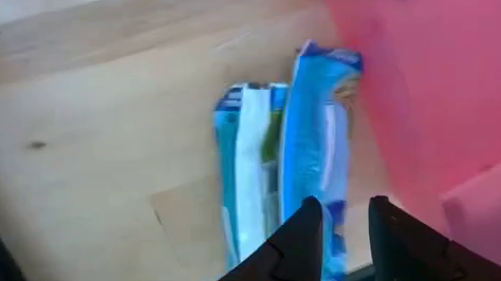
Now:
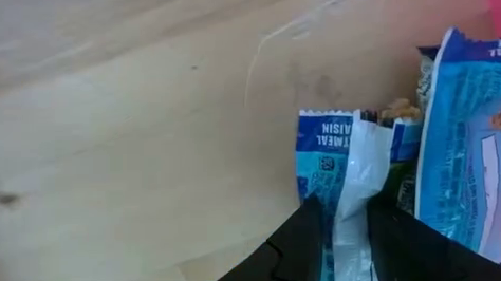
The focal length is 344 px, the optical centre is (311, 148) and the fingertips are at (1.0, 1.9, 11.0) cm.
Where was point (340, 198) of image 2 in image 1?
[238, 139]
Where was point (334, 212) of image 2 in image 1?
[235, 148]
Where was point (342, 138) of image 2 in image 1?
[240, 101]
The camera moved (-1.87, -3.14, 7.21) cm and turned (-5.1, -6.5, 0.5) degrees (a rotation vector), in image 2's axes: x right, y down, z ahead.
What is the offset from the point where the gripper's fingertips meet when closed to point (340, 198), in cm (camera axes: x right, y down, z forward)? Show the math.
In image 1: (238, 139)
Lens distortion: small
Corrected for the turn = (238, 139) rotated by (5.1, 6.5, -0.5) degrees = (277, 109)
Shift in y = 109 - 198 = -89 px
Pixels from centre = 109 - 148 = -39 px
Depth = (focal length * move down - pixels from centre * move ahead) / shift = (344 * (-3.14) - (-39) * 7.21) / (-89) = (-1080.16 - (-281.19)) / (-89) = -798.97 / (-89) = 9.0 cm
Right of the camera = (x - centre x) * depth / focal length = (340 - 311) * 9.0 / 344 = 0.8 cm
Down from the camera = (y - centre y) * depth / focal length = (198 - 148) * 9.0 / 344 = 1.3 cm
Offset = (right, down, depth) - fingertips = (0.8, 1.3, 9.0) - (1.0, 1.9, 11.0) = (-0.2, -0.6, -2.0) cm
Between the fingers? maybe
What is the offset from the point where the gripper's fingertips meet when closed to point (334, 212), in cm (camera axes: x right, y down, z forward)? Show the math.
In image 1: (235, 148)
Lens distortion: small
Corrected for the turn = (235, 148) rotated by (5.1, 6.5, -0.5) degrees = (275, 118)
Shift in y = 118 - 212 = -94 px
Pixels from centre = 118 - 148 = -30 px
Depth = (focal length * move down - pixels from centre * move ahead) / shift = (344 * (-3.14) - (-30) * 7.21) / (-94) = (-1080.16 - (-216.3)) / (-94) = -863.86 / (-94) = 9.2 cm
Right of the camera = (x - centre x) * depth / focal length = (334 - 311) * 9.2 / 344 = 0.6 cm
Down from the camera = (y - centre y) * depth / focal length = (212 - 148) * 9.2 / 344 = 1.7 cm
Offset = (right, down, depth) - fingertips = (0.6, 1.7, 9.2) - (1.0, 1.9, 11.0) = (-0.4, -0.2, -1.8) cm
Between the fingers? yes
